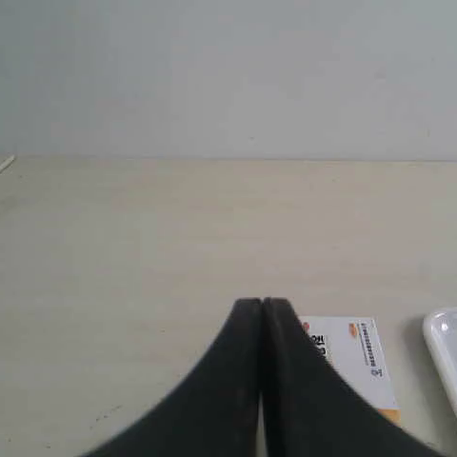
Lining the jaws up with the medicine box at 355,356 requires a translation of 7.0 centimeters to the right and 16.1 centimeters down.
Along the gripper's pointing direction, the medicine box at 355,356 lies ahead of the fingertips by 19.5 centimeters.
